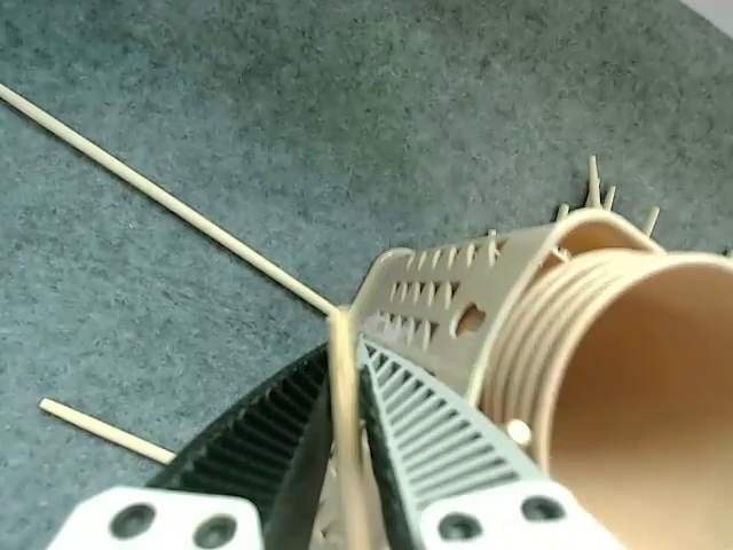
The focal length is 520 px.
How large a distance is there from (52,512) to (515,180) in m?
0.294

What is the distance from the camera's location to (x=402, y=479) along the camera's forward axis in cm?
8.6

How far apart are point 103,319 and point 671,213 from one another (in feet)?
1.133

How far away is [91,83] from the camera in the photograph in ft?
0.803

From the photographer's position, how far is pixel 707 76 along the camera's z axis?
355 mm

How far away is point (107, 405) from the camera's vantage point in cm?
24.5

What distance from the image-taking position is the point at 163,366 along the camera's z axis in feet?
0.828

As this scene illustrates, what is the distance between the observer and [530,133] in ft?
1.028

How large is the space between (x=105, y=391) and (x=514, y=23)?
30.2 cm

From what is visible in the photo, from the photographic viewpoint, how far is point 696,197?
350 millimetres

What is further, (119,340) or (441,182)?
(441,182)

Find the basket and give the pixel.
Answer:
[458,311]

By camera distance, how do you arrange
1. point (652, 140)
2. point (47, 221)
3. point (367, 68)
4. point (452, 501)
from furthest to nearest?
point (652, 140) > point (367, 68) > point (47, 221) > point (452, 501)

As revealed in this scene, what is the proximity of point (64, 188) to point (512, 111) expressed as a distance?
0.800 ft

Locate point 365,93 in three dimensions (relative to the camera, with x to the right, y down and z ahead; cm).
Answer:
(-0.1, -9.9, 28.3)

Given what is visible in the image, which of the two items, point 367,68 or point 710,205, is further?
point 710,205

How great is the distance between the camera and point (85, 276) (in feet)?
0.797

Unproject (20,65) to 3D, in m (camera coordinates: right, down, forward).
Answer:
(-0.159, -0.095, 0.236)
